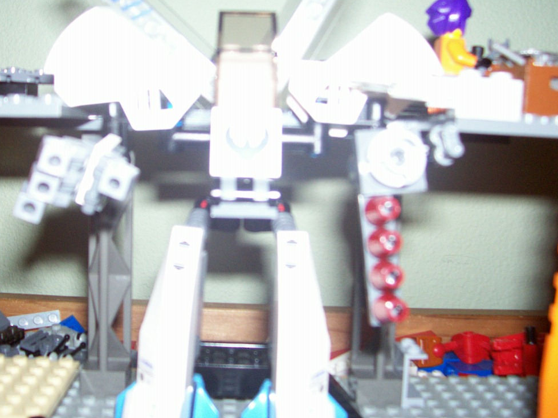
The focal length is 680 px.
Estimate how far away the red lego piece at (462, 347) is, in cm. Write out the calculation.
Endpoints: (434, 345), (490, 358)
True size ≈ 2.4 cm
Size in the image = sqrt((490 - 434)^2 + (358 - 345)^2) = 57 px
Depth = focal length * true size / size in the image = 680 * 2.4 / 57 = 28.6 cm
